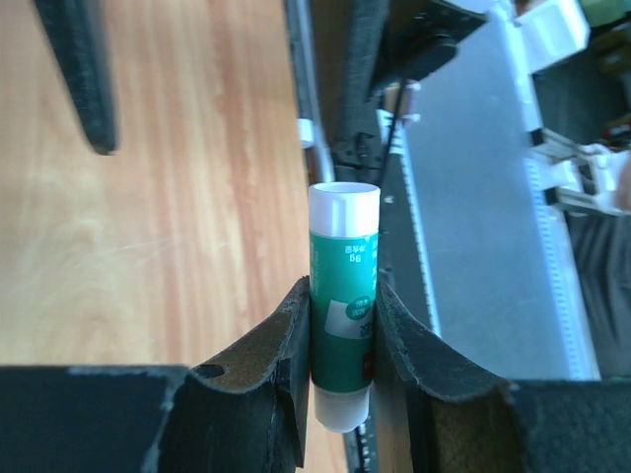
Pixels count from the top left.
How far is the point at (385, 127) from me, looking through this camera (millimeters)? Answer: Roughly 451 mm
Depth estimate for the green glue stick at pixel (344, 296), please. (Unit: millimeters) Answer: Roughly 115 mm
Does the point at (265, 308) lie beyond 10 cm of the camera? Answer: Yes
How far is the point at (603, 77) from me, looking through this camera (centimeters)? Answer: Roughly 507.1 cm
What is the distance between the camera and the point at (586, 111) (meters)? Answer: Roughly 4.244 m
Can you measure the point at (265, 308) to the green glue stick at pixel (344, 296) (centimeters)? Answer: Roughly 20.7 cm
